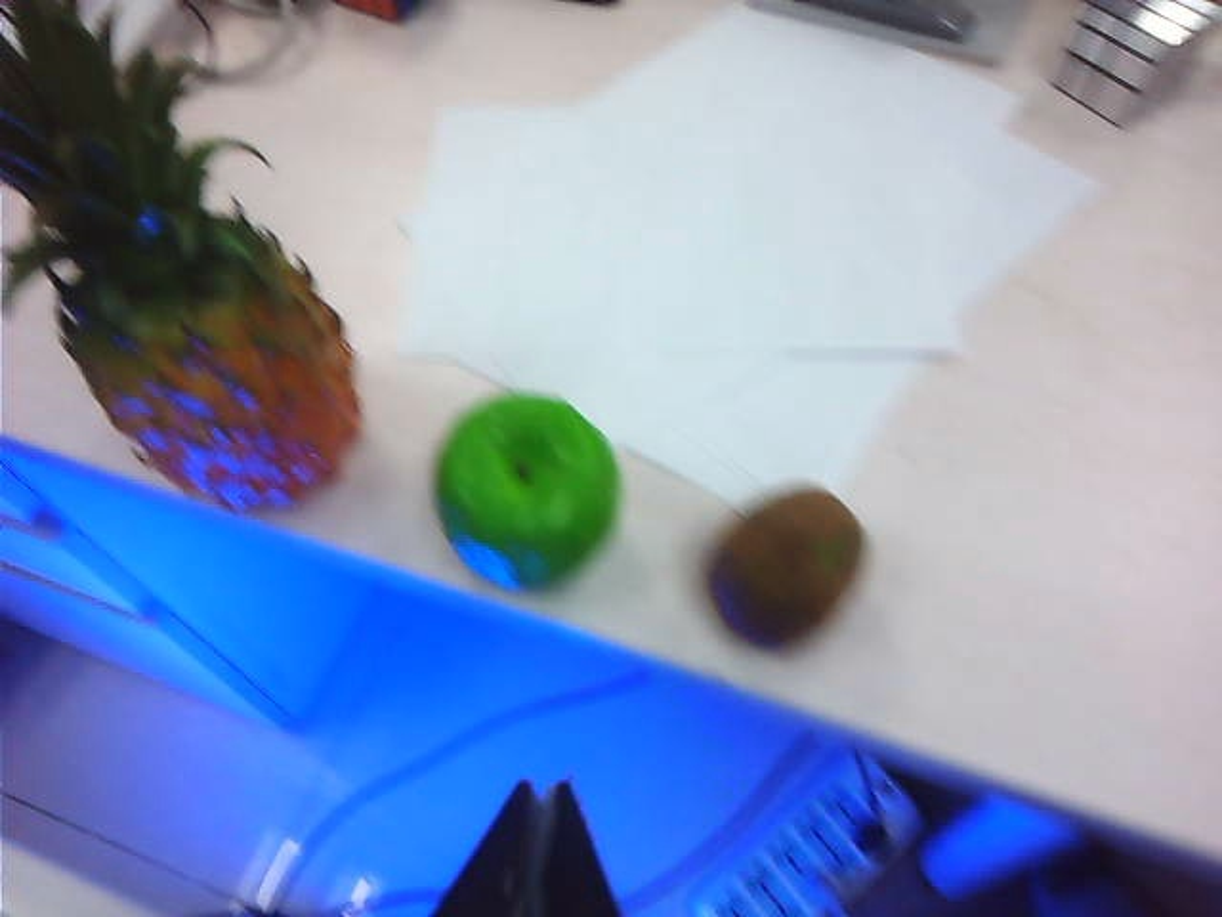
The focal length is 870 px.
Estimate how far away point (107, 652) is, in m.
1.104
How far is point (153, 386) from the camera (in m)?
0.332
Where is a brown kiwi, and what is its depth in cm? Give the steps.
Pixel: (783, 564)
Endpoints: (722, 614), (853, 516)
Apparent span = √((853 - 722)² + (614 - 516)²) = 164 px
Real span ≈ 6.8 cm
Distance = focal length · real span / apparent span = 870 · 6.8 / 164 = 36.1 cm
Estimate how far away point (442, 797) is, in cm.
107.1
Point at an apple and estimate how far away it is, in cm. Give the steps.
Pixel: (527, 476)
Endpoints: (458, 554), (589, 422)
Apparent span = √((589 - 458)² + (554 - 422)²) = 186 px
Real span ≈ 7.6 cm
Distance = focal length · real span / apparent span = 870 · 7.6 / 186 = 35.5 cm
